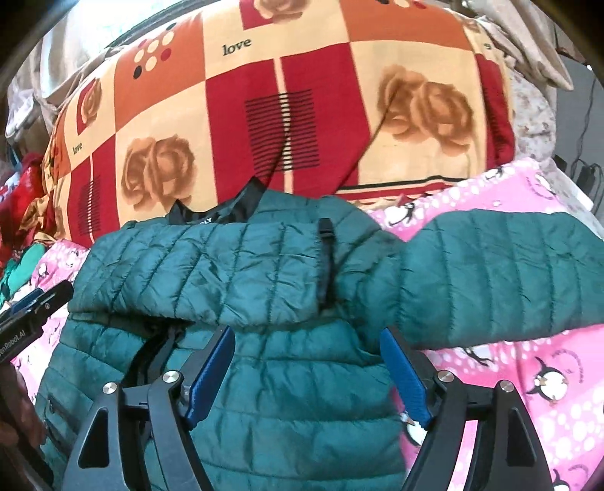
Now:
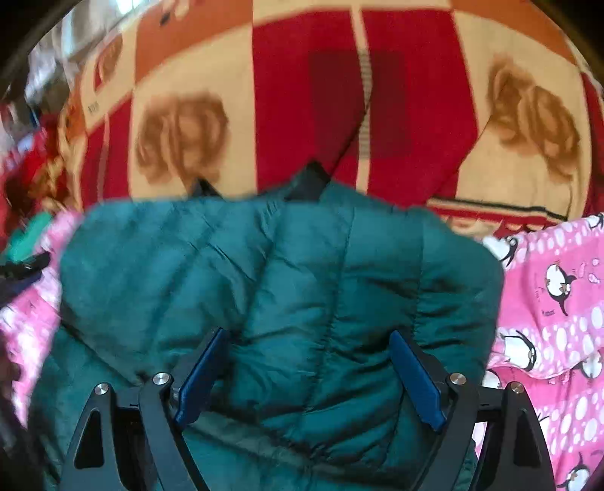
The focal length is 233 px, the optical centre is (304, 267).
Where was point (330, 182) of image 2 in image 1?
[266, 190]
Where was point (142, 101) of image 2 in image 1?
[124, 143]
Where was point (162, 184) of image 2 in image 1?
[147, 210]
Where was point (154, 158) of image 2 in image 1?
[139, 189]
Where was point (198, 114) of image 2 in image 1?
[170, 151]
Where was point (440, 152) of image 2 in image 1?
[342, 155]
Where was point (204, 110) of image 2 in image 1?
[175, 149]
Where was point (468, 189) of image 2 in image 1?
[368, 176]
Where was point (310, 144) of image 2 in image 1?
[251, 166]
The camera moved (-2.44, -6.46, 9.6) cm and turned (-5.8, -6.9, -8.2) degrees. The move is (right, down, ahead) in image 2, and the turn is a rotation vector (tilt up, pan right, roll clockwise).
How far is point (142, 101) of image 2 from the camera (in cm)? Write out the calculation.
Match in image 1: (124, 143)
Lens distortion: too large to triangulate
Depth by eye ≈ 24.4 cm
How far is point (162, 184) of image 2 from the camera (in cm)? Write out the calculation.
Match in image 1: (147, 210)
Lens distortion: too large to triangulate
Depth by eye ≈ 28.8 cm
